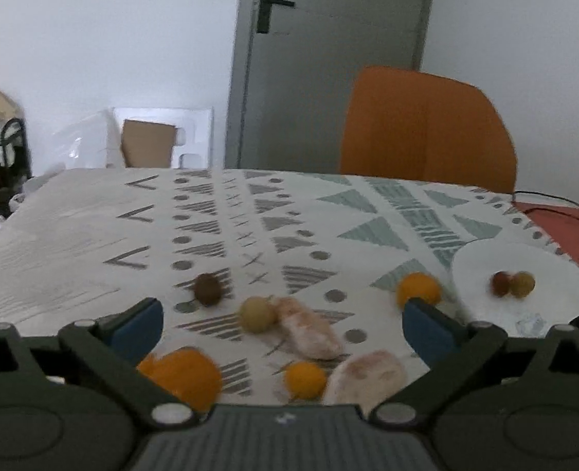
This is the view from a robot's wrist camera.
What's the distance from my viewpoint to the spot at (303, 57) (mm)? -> Approximately 1590 millimeters
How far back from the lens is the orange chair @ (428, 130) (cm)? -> Approximately 84.9 centimeters
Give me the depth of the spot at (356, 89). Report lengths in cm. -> Approximately 76.1 centimeters
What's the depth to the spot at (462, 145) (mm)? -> Approximately 852 millimeters
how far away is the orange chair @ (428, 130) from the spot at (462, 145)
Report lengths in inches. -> Approximately 3.8 inches
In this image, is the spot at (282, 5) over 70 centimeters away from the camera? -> Yes
